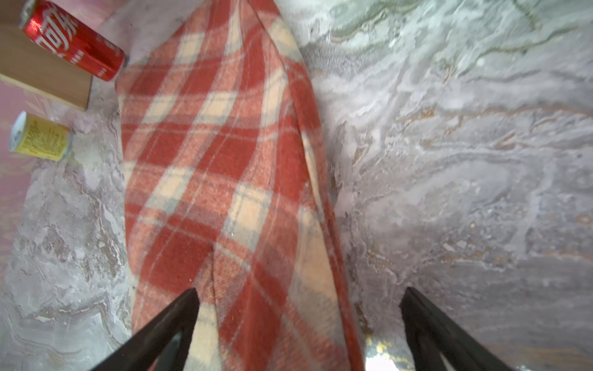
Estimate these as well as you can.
How far left/right, up/down and in/out from the fingertips is the plaid cloth located at [225, 176]? Shift 66 mm to the left, 8 mm up and 108 mm forward.
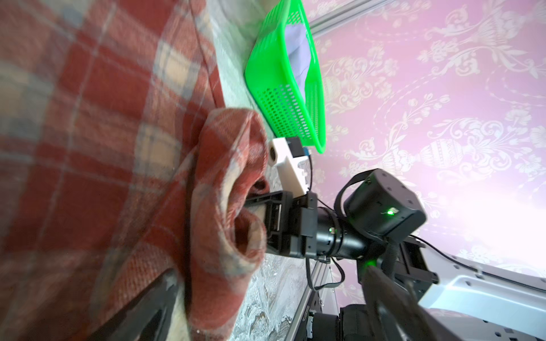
How far left/right, up/down and in/out from the fingertips is the green basket located at [283, 97]? Shift 23 mm to the right, 38 mm up and 297 mm forward.
